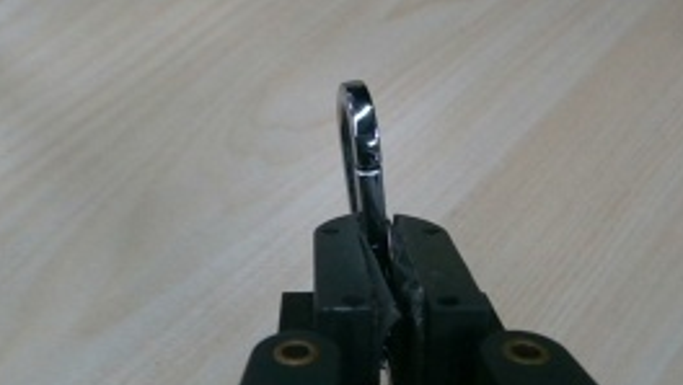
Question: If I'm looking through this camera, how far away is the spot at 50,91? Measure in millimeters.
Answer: 204

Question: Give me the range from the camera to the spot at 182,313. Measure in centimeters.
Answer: 16.9

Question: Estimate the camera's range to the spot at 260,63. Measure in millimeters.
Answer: 212

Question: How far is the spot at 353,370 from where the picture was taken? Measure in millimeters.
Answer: 77

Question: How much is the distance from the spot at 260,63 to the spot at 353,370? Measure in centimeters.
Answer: 15.7

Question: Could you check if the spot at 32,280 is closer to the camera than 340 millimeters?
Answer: yes

